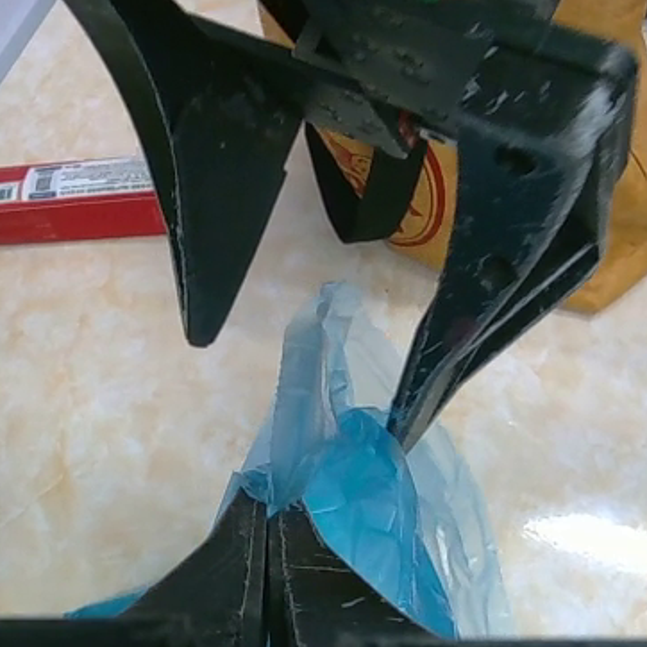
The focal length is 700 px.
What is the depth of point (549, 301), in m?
0.192
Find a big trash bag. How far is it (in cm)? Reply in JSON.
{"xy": [401, 517], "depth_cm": 16.6}
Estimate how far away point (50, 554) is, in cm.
49.0
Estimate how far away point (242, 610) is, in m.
0.082
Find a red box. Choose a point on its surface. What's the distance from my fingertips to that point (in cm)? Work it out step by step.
Where the fingertips would meet: at (269, 502), depth ≈ 14.9 cm
Red box: at (70, 201), depth ≈ 54.9 cm
Ahead = object depth - fingertip depth = 54.9 - 14.9 = 40.0 cm
Right of the fingertips ≈ -15.4 cm
Down from the fingertips ≈ -18.6 cm
Total distance = √(ahead² + right² + down²) = √(40.0² + (-15.4)² + (-18.6)²) = 46.7 cm
